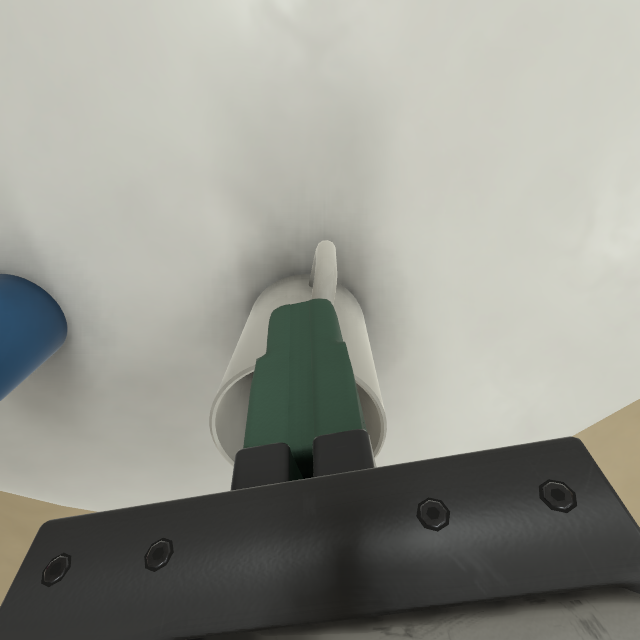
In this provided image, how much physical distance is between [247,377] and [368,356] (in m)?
0.090

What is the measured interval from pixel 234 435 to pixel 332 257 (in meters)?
0.114

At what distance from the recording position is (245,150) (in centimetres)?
23.1

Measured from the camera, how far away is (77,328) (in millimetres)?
292

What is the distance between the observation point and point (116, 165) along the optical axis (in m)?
0.236

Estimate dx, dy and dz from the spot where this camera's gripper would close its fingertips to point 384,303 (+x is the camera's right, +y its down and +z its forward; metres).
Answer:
(0.049, -0.020, 0.147)

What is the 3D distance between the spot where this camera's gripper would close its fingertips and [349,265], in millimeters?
143

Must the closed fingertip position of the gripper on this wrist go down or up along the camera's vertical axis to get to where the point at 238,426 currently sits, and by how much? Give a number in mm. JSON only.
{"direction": "down", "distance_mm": 54}

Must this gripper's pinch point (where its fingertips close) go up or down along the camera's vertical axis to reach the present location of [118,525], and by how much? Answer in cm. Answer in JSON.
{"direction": "down", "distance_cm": 2.7}

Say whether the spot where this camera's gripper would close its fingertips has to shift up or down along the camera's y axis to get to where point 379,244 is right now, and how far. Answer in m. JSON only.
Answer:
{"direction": "up", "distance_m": 0.059}

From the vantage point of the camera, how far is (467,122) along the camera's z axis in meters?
0.222

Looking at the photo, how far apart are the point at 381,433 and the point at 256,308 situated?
4.39 inches

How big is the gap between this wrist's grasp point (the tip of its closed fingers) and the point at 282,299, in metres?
0.108

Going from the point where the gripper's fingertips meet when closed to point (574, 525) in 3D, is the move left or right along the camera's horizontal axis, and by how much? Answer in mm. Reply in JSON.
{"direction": "right", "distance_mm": 37}

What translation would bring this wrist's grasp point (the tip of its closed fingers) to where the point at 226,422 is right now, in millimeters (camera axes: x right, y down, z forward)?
(-49, 48, 82)

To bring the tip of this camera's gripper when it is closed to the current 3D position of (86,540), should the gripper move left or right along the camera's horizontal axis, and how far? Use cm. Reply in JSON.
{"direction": "left", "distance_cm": 3.7}

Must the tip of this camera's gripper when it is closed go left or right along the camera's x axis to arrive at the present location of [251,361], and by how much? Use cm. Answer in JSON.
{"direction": "left", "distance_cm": 3.0}

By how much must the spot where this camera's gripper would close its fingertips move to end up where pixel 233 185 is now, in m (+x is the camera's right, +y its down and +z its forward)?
(-0.052, -0.093, 0.110)

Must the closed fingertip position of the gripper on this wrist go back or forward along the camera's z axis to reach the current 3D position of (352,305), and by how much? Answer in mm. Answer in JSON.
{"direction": "forward", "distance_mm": 124}

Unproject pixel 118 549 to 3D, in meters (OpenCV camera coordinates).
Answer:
(-0.033, 0.038, 0.063)
